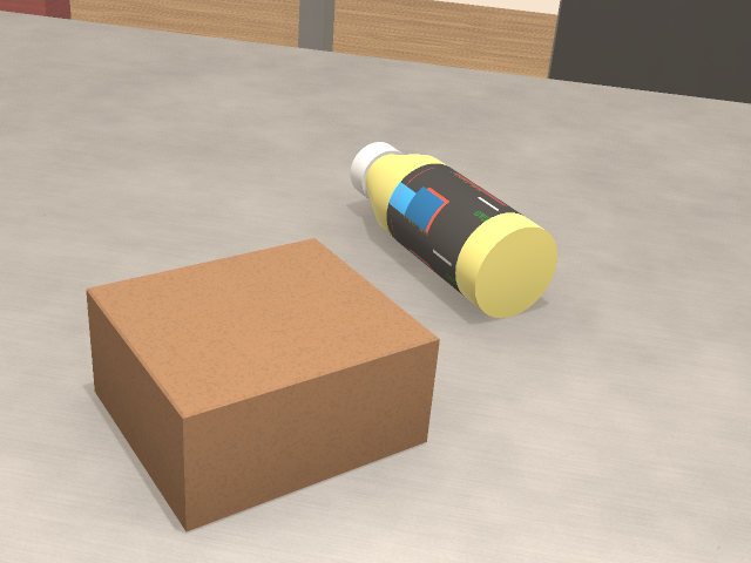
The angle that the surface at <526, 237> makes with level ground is 90 degrees.
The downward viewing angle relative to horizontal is 29 degrees.
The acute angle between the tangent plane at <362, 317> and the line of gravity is 90 degrees.
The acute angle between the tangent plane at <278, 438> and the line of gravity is 0 degrees.
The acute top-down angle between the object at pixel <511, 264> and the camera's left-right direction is 60 degrees.
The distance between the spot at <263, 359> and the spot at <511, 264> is 148 millimetres.
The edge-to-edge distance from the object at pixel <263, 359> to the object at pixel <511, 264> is 64 millimetres.
